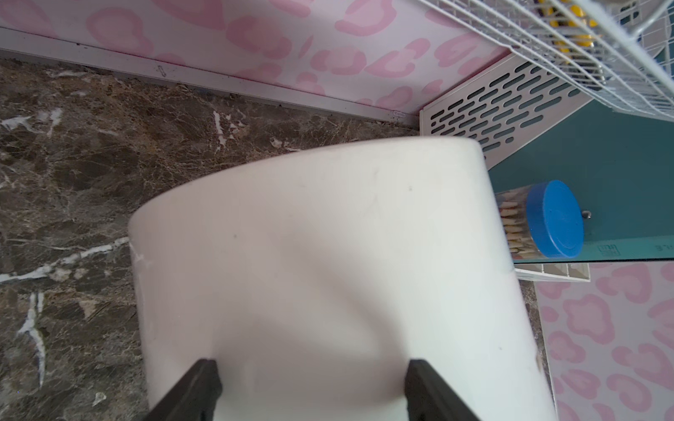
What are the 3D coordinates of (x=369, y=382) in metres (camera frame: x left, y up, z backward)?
(-0.009, -0.046, -0.081)

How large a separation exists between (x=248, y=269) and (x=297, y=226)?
0.062 feet

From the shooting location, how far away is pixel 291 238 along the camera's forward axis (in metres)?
0.08

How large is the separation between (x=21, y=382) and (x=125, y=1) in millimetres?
304

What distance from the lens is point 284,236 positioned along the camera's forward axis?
8.3 centimetres

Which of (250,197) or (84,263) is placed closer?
(250,197)

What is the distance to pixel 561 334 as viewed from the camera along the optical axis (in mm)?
643

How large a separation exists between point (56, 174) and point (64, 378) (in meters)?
0.16

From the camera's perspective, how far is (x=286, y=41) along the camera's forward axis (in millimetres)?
302

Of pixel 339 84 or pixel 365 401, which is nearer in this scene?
pixel 365 401

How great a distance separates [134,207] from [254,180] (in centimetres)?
23.2

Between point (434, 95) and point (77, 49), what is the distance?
437 millimetres

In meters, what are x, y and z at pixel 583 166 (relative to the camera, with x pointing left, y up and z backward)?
(-0.246, 0.041, -0.313)

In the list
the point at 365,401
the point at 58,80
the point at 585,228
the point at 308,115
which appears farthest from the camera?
the point at 308,115

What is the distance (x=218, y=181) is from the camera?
0.09 m

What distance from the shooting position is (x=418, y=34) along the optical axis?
333 millimetres

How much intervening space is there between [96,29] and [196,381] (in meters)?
0.33

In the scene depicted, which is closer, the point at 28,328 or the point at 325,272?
the point at 325,272

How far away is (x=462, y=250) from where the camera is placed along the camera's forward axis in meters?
0.10

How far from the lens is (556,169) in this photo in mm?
330

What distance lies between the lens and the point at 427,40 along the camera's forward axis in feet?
1.13

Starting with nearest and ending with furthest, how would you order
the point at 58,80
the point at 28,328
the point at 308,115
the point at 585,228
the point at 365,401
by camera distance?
the point at 365,401 < the point at 28,328 < the point at 58,80 < the point at 585,228 < the point at 308,115

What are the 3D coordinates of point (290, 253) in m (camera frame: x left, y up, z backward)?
(0.014, -0.012, -0.083)
